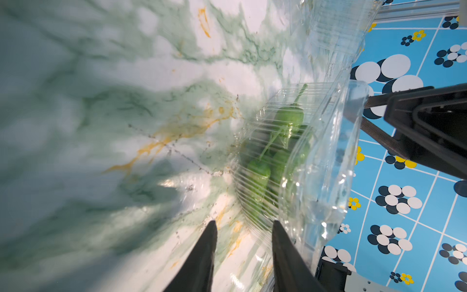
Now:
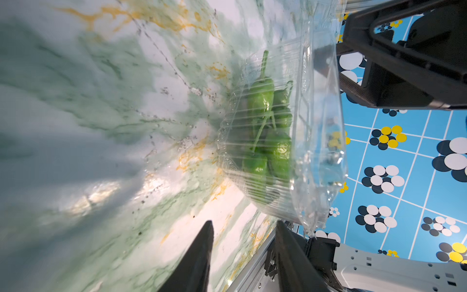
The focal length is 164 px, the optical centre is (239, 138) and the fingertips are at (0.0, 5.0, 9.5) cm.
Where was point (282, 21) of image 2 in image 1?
[300, 67]
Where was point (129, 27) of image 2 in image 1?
[161, 153]
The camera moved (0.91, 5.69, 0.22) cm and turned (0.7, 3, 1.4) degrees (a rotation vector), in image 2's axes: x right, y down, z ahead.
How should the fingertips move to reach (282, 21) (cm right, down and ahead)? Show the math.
Same point in image 1: (300, 67)
Lens distortion: small
Corrected for the turn = (300, 67) rotated by (-0.7, -3, -1.4) degrees = (288, 69)
Parallax in y = 69 − 21 = 48 px
Pixels from centre = 69 − 138 = -69 px
Depth = (focal length × move down − pixels from centre × move ahead) ÷ parallax = (164 × 5.69 − (-69) × 0.22) ÷ 48 = (933.16 − (-15.18)) ÷ 48 = 948.34 ÷ 48 = 19.8 cm
Right of the camera ≈ 5.2 cm
Down from the camera ≈ -13.3 cm
From the fingertips = (right, down, depth) − fingertips = (5.2, -13.3, 19.8) − (0.0, 5.0, 9.5) = (5.2, -18.3, 10.3) cm
Between the fingers? no
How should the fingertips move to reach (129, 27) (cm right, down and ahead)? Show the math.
Same point in image 1: (161, 153)
Lens distortion: small
Corrected for the turn = (161, 153) rotated by (-0.7, -3, -1.4) degrees = (151, 158)
Parallax in y = 158 − 27 = 131 px
Pixels from centre = 158 − 138 = 20 px
Depth = (focal length × move down − pixels from centre × move ahead) ÷ parallax = (164 × 5.69 − 20 × 0.22) ÷ 131 = (933.16 − 4.4) ÷ 131 = 928.76 ÷ 131 = 7.1 cm
Right of the camera ≈ -4.8 cm
Down from the camera ≈ -4.5 cm
From the fingertips = (right, down, depth) − fingertips = (-4.8, -4.5, 7.1) − (0.0, 5.0, 9.5) = (-4.8, -9.5, -2.4) cm
Between the fingers? no
